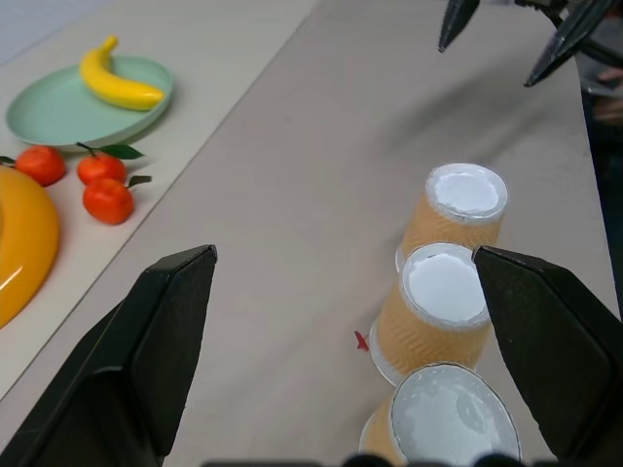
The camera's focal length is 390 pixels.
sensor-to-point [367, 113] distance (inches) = 17.5
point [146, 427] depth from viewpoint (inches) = 2.6
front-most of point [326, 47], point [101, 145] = point [101, 145]
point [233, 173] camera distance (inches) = 15.4
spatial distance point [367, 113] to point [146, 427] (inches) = 16.9
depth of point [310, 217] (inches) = 13.6
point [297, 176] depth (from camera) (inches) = 15.1
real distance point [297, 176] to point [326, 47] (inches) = 11.0
